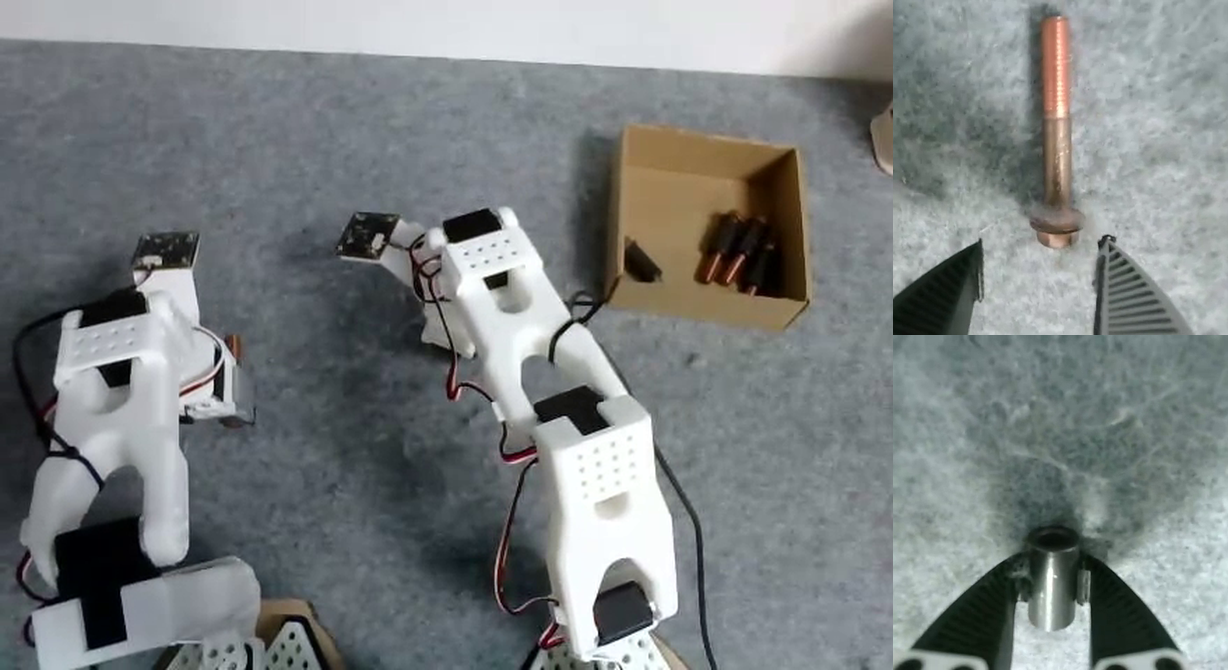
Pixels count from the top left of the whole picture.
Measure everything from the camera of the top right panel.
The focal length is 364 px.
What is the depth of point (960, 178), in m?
0.136
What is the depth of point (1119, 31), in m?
0.112
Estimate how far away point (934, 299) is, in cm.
9.9
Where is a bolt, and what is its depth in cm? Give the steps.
Position in the image: (1057, 129)
Opposite edges: (1057, 16), (1057, 248)
Apparent span = 248 - 16 = 232 px
Real span ≈ 7.5 cm
Depth = focal length · real span / apparent span = 364 · 7.5 / 232 = 11.8 cm
